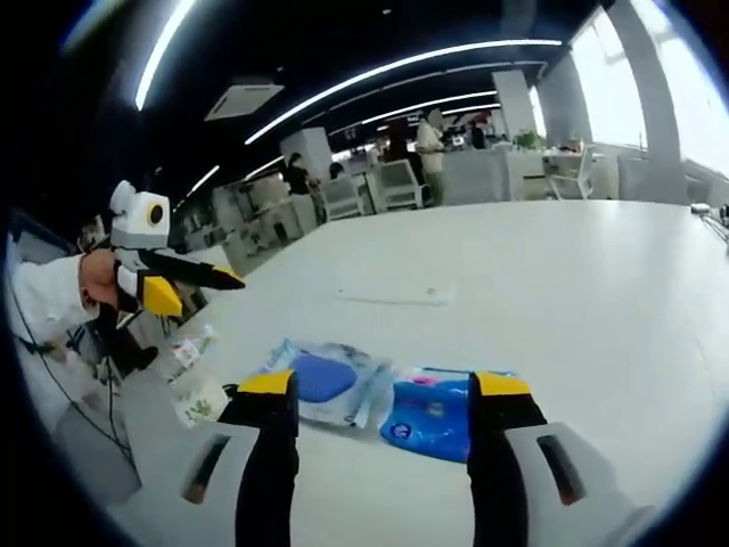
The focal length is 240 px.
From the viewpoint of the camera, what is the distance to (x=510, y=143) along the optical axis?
4.001 meters

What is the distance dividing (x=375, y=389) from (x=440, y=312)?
178 millimetres

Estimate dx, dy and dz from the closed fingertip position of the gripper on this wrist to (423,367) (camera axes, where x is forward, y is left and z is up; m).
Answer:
(0.153, -0.047, -0.072)

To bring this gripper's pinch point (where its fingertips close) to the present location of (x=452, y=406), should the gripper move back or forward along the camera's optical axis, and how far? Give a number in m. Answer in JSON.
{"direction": "forward", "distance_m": 0.071}

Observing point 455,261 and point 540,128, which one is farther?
point 540,128

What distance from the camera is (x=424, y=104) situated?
179.96 inches

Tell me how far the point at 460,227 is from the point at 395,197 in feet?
7.025

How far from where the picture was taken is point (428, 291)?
42.9 cm

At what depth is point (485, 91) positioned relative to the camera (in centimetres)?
405.7

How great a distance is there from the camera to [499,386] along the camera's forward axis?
0.076 meters

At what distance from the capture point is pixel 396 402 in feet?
0.722

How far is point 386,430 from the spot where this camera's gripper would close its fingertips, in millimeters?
134

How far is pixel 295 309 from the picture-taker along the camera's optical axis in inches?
19.65

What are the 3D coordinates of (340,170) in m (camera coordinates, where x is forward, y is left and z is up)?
(3.092, 0.503, 1.300)

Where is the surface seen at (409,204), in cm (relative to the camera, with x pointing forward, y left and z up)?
(262.8, -36.4, 68.4)

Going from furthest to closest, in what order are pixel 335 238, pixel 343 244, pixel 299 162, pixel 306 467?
pixel 299 162 > pixel 335 238 > pixel 343 244 > pixel 306 467

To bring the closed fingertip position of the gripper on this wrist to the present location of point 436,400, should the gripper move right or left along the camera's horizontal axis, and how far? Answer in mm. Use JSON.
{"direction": "right", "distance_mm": 48}

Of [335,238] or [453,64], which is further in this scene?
[453,64]

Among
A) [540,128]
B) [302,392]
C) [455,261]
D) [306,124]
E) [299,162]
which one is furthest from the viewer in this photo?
[306,124]

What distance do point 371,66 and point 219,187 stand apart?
4.022m

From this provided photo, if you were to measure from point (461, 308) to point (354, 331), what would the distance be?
176mm

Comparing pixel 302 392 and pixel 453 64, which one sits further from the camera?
pixel 453 64

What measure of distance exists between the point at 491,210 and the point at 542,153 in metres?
2.615

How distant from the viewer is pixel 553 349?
22.8 cm

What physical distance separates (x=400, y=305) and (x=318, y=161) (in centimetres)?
585.9

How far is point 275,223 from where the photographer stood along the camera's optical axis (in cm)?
455.7

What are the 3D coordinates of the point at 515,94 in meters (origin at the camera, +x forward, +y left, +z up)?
(3.621, -3.029, 3.757)
